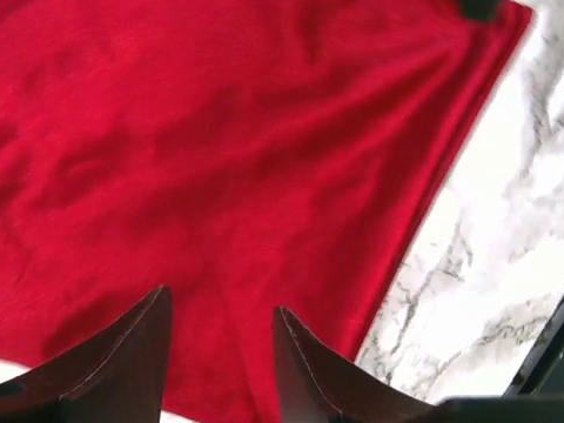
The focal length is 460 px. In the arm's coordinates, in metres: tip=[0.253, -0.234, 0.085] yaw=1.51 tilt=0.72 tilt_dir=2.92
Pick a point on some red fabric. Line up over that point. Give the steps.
Red fabric: pixel (82, 141)
Spot straight below the gripper: (202, 277)
Gap right in the picture ~ -0.051 m
Gap up in the picture ~ 0.061 m
Picture right, in the arm's axes = (cos(yaw), sin(yaw)) = (cos(1.51), sin(1.51)) = (0.061, 0.998)
Picture up, in the arm's axes = (-sin(yaw), cos(yaw)) = (-0.998, 0.061)
Move = gap right * picture right + gap up * picture up = -0.051 * (0.061, 0.998) + 0.061 * (-0.998, 0.061) = (-0.064, -0.047) m
Target = tip + move = (0.253, -0.234) + (-0.064, -0.047) = (0.189, -0.281) m
Length of the move = sqrt((-0.064)**2 + (-0.047)**2) = 0.079 m
Lined up before moving (within 0.02 m)? 0.079 >= 0.02, so no
